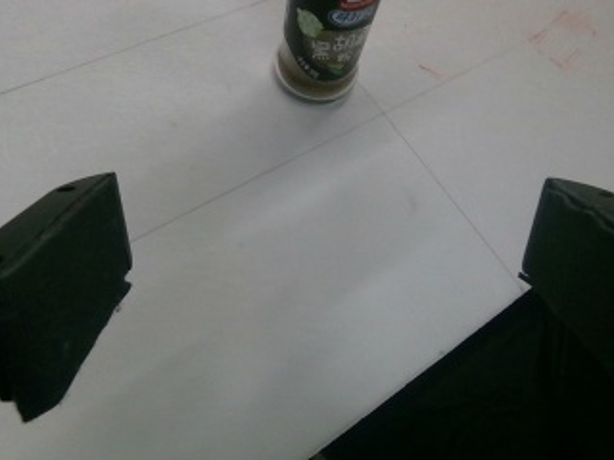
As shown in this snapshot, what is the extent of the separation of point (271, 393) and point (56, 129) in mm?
145

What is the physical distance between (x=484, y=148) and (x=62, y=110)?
7.95 inches

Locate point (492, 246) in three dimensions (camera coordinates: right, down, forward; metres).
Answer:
(0.085, 0.007, 0.192)

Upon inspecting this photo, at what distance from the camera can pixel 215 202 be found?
0.179 metres

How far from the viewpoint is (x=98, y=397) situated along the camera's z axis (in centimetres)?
14.4

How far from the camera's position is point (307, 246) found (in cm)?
17.8

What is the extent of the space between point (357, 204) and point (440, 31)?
125 mm

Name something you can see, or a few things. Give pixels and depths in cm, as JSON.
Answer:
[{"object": "jar", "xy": [327, 46], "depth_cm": 17.3}]

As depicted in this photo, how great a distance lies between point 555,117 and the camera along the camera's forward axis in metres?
0.227

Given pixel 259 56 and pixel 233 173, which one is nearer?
pixel 233 173

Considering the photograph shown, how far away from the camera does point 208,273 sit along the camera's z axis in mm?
167

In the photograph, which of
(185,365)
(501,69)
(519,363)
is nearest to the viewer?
(185,365)

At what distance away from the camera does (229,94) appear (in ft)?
0.659

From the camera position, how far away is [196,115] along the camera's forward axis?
194 mm

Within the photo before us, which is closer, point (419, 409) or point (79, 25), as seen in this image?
point (419, 409)

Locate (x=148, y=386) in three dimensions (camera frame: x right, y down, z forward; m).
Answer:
(-0.057, 0.056, 0.148)

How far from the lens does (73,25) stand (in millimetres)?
202

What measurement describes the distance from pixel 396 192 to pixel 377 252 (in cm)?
3.2
